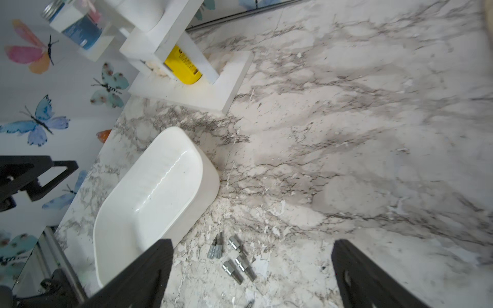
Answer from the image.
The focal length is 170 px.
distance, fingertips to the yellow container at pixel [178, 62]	38.9 centimetres
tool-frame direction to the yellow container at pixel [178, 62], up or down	up
